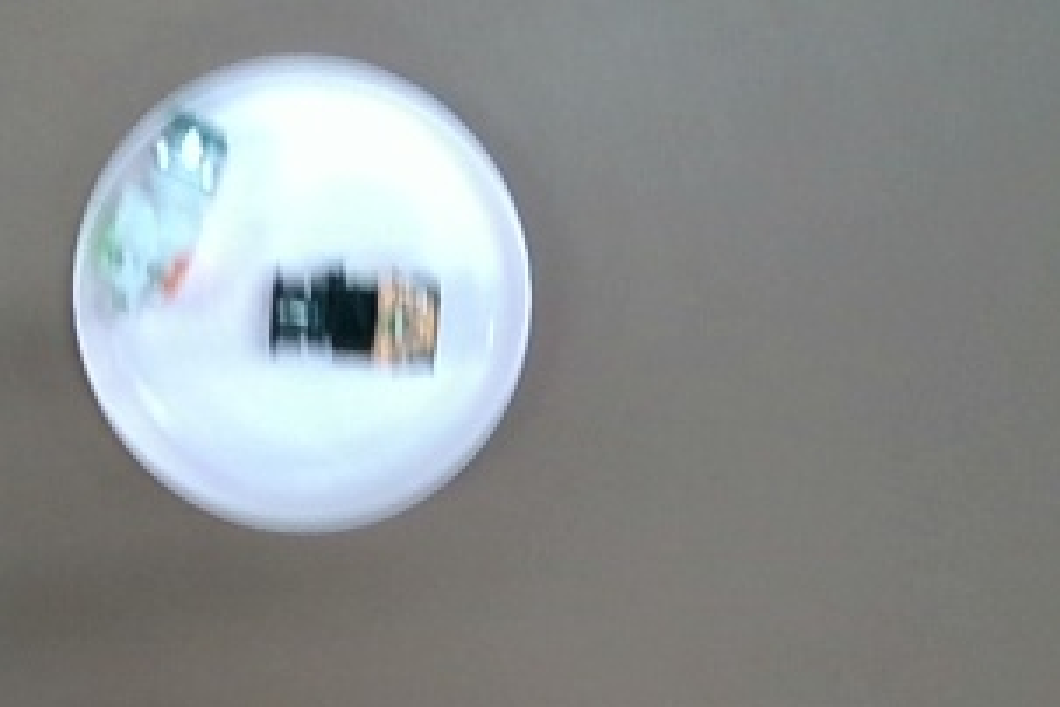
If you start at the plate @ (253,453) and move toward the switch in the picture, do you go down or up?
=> up
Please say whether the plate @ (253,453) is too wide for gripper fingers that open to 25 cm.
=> nope
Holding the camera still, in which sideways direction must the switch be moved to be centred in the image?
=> right
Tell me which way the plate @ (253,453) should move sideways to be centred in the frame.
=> right
